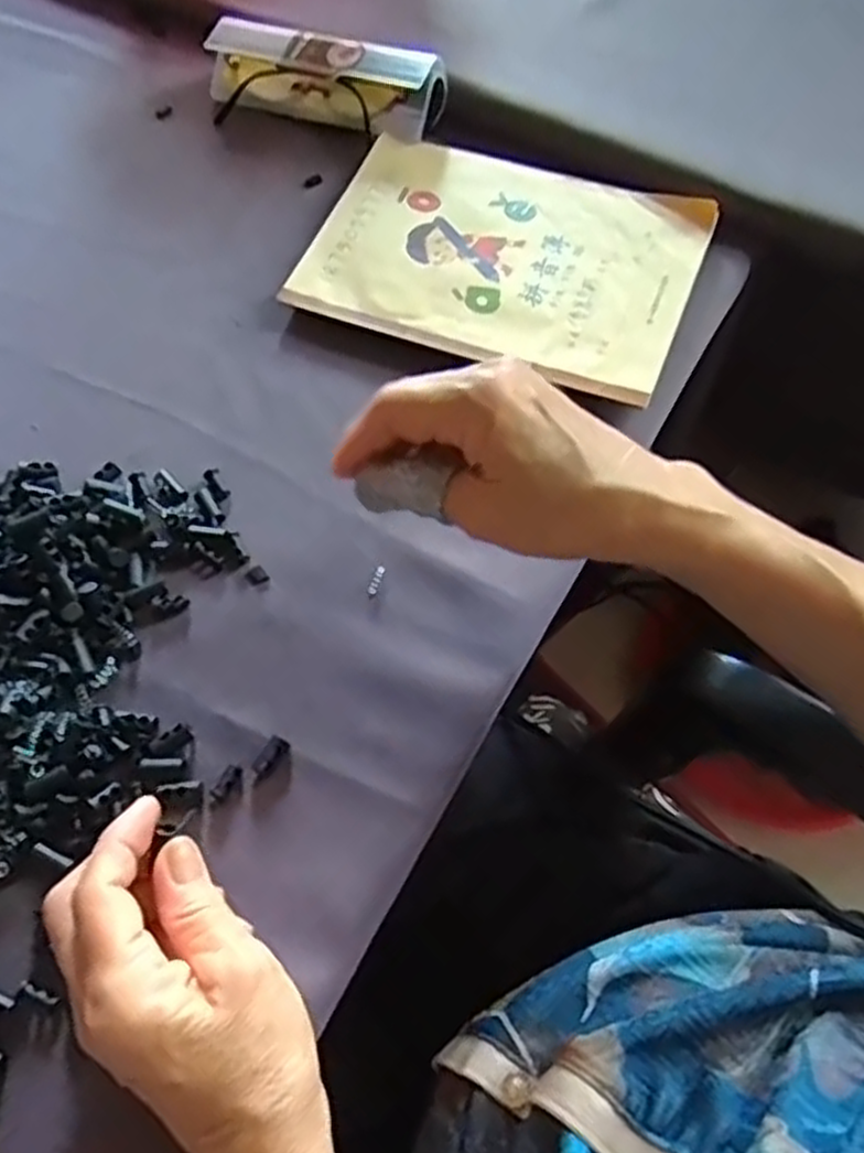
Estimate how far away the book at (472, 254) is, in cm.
45.3
